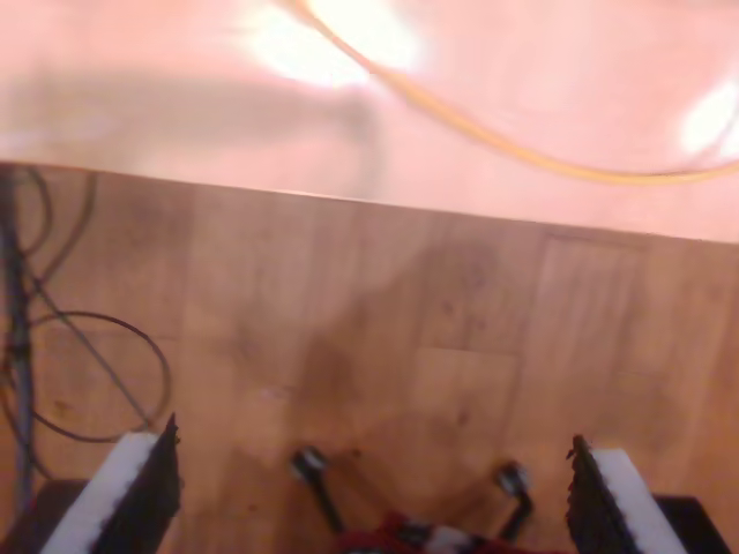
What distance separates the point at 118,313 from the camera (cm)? Maybe 109.9 cm.
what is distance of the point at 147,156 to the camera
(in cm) The depth is 32.7 cm.
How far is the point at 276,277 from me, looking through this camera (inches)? Looks like 44.2 in.
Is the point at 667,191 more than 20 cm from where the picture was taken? Yes.
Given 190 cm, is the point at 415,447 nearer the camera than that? Yes.
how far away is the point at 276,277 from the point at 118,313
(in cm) 24.9 cm or so.
